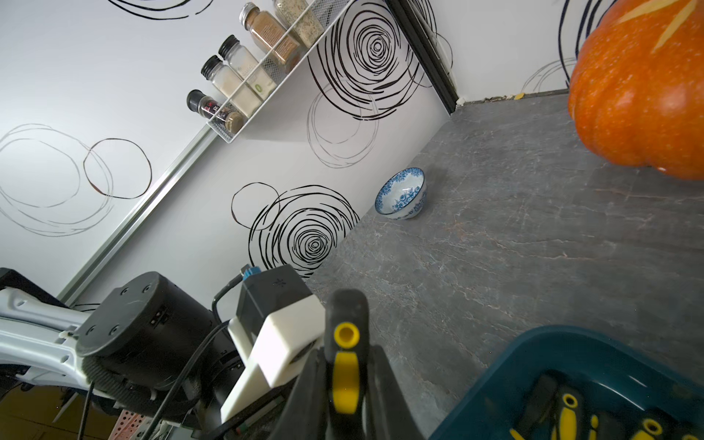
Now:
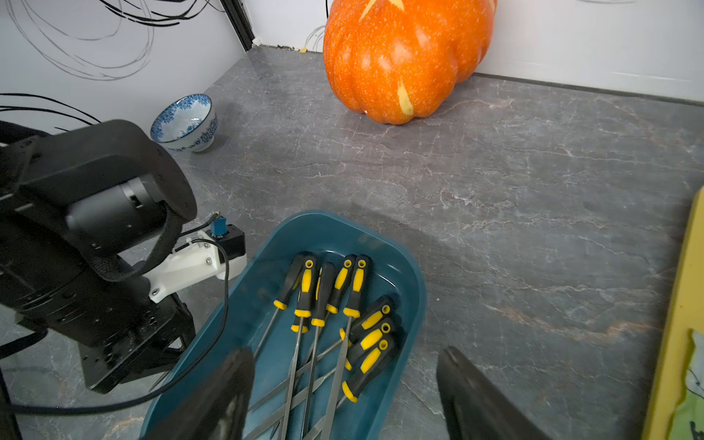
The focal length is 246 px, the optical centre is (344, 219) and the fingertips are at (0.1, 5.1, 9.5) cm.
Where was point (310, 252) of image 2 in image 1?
[565, 375]
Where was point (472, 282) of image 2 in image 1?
out of view
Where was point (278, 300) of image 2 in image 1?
[516, 429]
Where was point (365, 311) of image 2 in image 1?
out of view
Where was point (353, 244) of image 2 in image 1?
[659, 392]
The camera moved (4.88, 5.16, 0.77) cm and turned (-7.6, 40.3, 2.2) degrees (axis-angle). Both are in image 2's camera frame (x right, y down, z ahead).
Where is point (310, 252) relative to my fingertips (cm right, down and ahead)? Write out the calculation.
Match in image 1: (565, 375)
Lens distortion: small, but non-square pixels can throw off triangulation
Depth by eye ≈ 30.4 cm
Right of the camera ≈ -4.2 cm
Down from the camera ≈ 3.8 cm
From the fingertips = (right, down, depth) - fingertips = (-4.2, 3.8, 30.4) - (0.1, 5.1, 9.5) = (-4.3, -1.3, 20.9) cm
If I closed now, would that point be between the fingertips? no
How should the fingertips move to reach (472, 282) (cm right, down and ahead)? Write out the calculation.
Match in image 1: out of view, so can't triangulate
Depth by eye ≈ 25.5 cm
Right of the camera ≈ 13.2 cm
Down from the camera ≈ 6.2 cm
From the fingertips = (right, down, depth) - fingertips = (13.2, 6.2, 25.5) - (0.1, 5.1, 9.5) = (13.1, 1.1, 16.0) cm
If I closed now, would that point be between the fingertips? no
